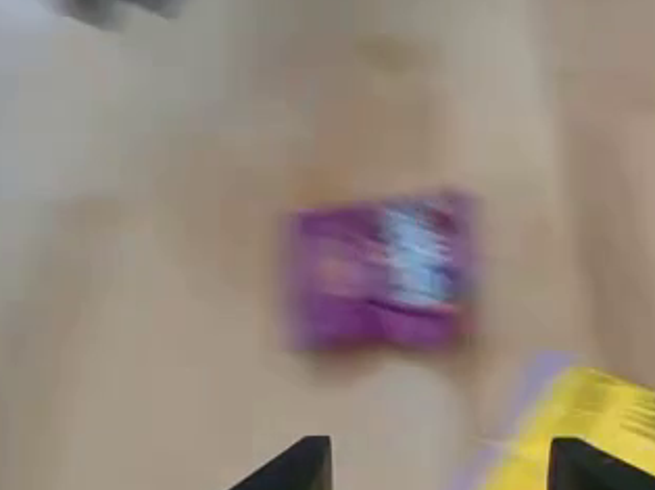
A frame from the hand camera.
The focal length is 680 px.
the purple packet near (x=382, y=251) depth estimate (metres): 0.258
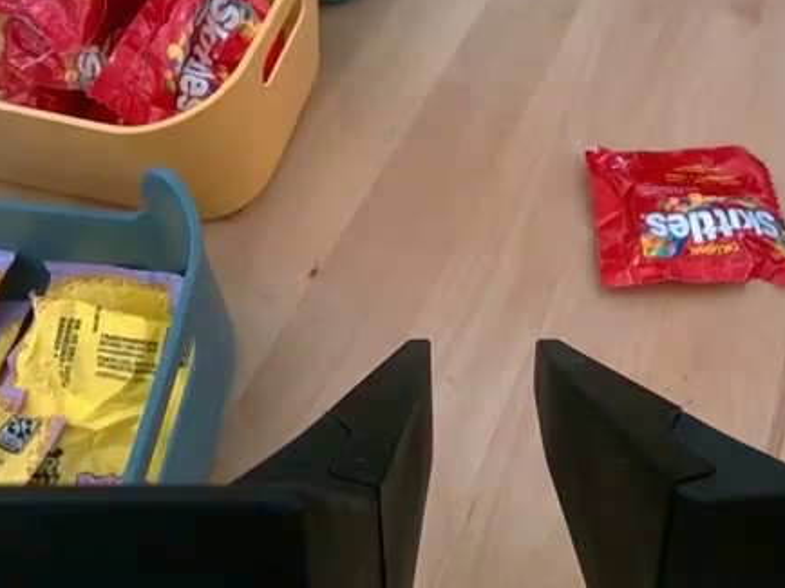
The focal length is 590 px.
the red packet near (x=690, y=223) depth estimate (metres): 0.238
